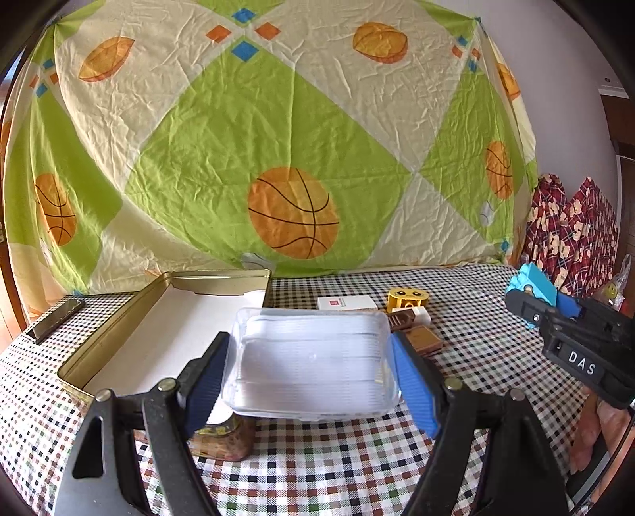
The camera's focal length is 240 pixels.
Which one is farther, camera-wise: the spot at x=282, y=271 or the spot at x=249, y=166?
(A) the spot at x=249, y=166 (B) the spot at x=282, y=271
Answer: (B)
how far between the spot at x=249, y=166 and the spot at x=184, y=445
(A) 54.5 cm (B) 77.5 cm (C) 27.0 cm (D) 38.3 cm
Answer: (D)
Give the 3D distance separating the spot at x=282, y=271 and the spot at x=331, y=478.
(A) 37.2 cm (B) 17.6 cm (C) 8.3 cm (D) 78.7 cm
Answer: (A)
